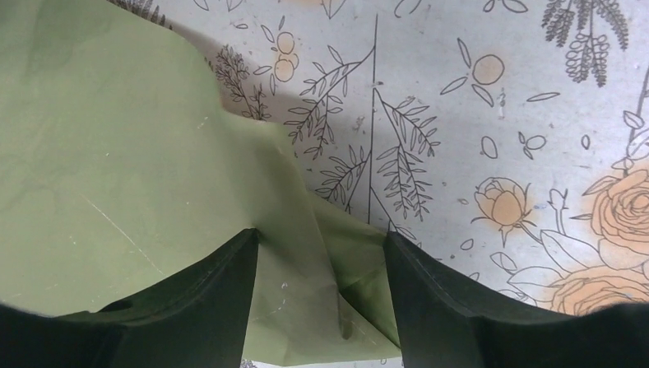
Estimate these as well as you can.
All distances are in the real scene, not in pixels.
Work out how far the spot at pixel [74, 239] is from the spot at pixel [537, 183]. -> Around 10.0 inches, point to point.
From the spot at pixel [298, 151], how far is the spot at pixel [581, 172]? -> It comes to 4.1 inches.
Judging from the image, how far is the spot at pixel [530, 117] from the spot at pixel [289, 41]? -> About 3.6 inches.
